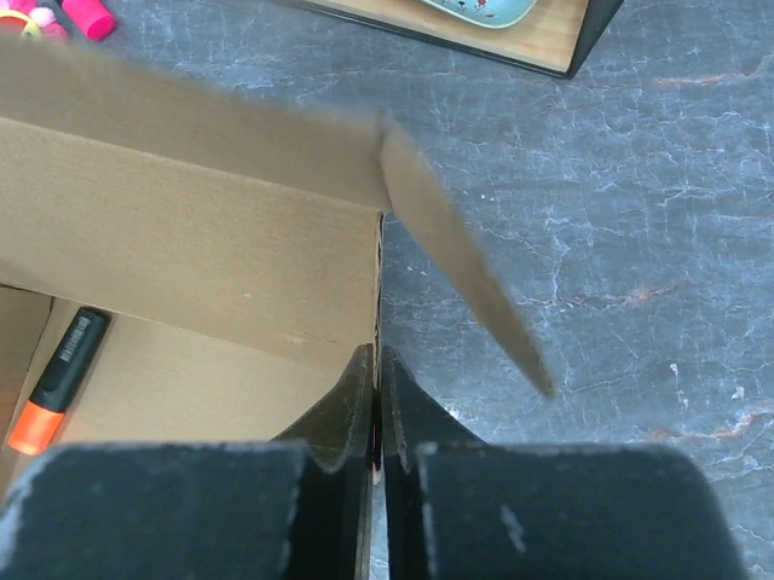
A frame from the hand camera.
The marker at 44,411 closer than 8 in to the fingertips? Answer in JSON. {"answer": false}
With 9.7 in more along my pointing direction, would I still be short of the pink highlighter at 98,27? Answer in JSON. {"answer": true}
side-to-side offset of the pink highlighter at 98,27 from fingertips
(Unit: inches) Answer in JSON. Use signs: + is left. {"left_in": 8.6}
